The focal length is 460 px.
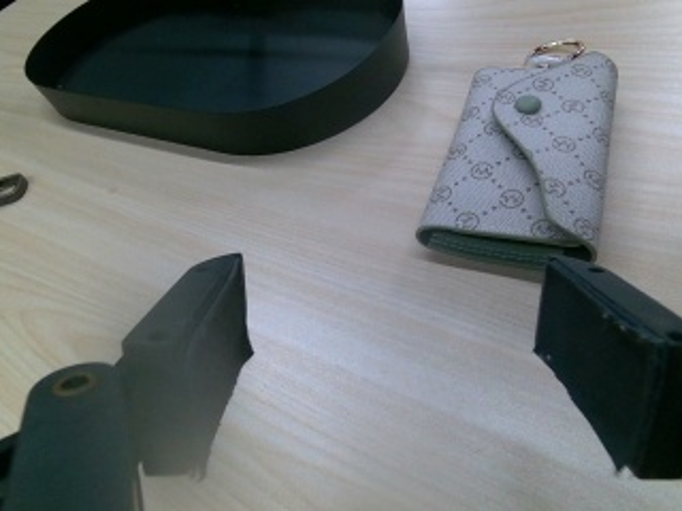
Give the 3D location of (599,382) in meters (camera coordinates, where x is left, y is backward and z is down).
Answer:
(-0.044, -0.078, 0.022)

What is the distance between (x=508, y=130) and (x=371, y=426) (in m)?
0.124

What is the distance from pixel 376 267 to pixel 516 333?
0.200 feet

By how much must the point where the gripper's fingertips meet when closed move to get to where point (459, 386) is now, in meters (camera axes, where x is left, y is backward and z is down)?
(-0.029, -0.044, 0.038)

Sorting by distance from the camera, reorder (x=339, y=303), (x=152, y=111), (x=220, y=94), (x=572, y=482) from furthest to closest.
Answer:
(x=220, y=94) > (x=152, y=111) > (x=339, y=303) > (x=572, y=482)

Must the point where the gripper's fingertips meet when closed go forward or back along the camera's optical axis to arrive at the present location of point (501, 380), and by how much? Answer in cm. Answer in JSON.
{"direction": "forward", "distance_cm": 4.2}

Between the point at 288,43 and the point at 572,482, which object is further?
the point at 288,43

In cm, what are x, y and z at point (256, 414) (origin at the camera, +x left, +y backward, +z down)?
(3.0, -16.8, 5.7)

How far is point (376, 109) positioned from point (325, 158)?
0.043 meters

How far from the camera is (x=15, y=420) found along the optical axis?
0.190 m

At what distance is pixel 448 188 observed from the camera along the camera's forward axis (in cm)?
18.4

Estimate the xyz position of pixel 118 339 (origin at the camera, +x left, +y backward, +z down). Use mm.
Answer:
(97, -203, 37)

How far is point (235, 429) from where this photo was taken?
166 mm

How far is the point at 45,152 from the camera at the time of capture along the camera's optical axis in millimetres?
314

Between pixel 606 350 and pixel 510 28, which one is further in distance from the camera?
pixel 510 28

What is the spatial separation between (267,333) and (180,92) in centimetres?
20.8

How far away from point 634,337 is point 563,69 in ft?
0.565

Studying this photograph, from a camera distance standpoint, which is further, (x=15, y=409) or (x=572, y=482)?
(x=15, y=409)

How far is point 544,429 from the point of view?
14.2cm

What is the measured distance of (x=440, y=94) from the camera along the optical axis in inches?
9.86

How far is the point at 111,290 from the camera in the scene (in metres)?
0.221

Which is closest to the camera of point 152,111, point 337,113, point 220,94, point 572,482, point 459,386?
point 572,482

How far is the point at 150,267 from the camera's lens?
0.225m

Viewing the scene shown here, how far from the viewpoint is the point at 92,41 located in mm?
393

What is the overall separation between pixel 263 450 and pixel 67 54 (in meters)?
0.373

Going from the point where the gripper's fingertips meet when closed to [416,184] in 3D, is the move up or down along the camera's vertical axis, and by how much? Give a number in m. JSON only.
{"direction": "up", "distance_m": 0.040}

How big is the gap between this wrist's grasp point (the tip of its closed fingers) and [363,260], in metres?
0.085
